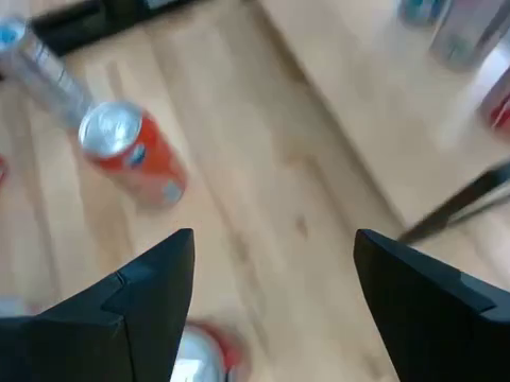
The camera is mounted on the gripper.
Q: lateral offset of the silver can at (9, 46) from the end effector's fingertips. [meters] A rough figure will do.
Left 0.24 m
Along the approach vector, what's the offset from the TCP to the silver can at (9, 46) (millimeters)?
251 mm
